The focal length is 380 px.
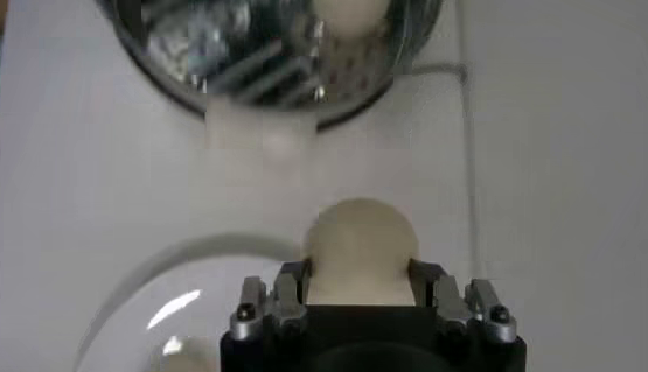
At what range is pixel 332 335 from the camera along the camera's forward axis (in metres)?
0.147

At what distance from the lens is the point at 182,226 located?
1.559ft

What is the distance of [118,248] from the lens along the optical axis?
45.8 centimetres

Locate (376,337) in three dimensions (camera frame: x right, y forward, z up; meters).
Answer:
(0.020, 0.145, -0.058)

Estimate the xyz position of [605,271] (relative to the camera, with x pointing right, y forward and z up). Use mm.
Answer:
(448, 585, -135)

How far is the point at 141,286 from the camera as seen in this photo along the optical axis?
45.7 centimetres

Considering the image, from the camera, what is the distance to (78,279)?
1.461 feet

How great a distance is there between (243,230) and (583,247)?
52.1cm

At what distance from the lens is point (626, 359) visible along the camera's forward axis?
569 millimetres

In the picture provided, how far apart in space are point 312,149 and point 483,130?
0.266 meters

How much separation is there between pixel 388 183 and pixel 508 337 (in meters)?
0.399

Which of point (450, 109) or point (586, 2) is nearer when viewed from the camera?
point (450, 109)

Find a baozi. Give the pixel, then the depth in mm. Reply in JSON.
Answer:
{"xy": [360, 248], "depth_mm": 227}

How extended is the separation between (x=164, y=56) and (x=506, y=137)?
1.582 feet

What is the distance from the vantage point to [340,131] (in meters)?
0.533

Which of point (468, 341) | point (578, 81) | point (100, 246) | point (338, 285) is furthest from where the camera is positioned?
point (578, 81)

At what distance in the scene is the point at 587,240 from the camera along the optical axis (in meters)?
0.586

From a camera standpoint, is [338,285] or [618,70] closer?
[338,285]
